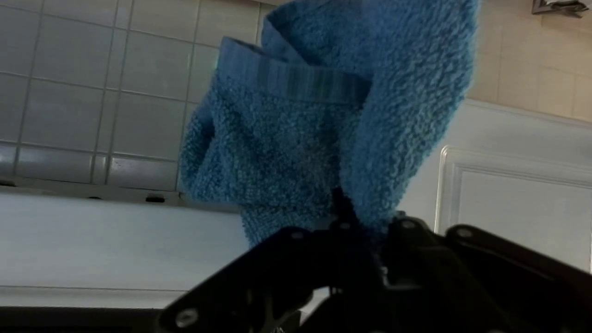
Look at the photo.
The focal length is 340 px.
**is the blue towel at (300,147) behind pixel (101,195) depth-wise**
nope

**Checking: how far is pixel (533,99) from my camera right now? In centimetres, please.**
85.9 cm.

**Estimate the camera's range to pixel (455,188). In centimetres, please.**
Roughly 41.8 cm from the viewpoint.

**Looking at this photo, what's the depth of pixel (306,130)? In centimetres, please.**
Approximately 15.0 cm.

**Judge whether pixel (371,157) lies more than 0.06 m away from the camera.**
yep

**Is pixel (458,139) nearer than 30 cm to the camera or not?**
nope

